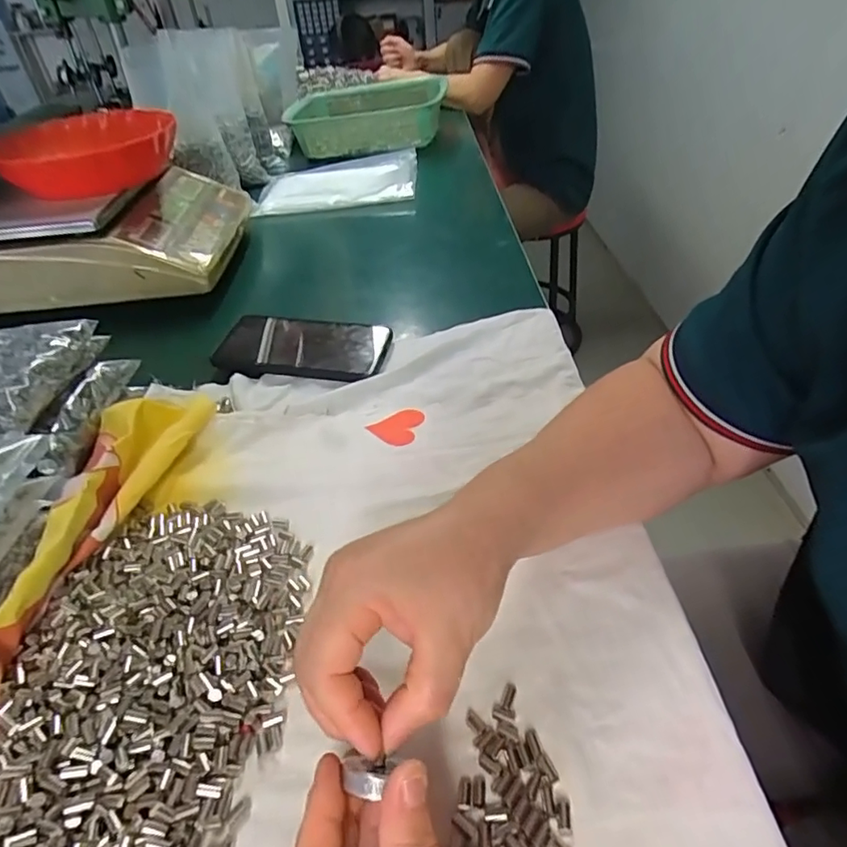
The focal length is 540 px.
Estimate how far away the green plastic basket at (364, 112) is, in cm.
105.7
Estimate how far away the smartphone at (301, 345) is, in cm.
52.2
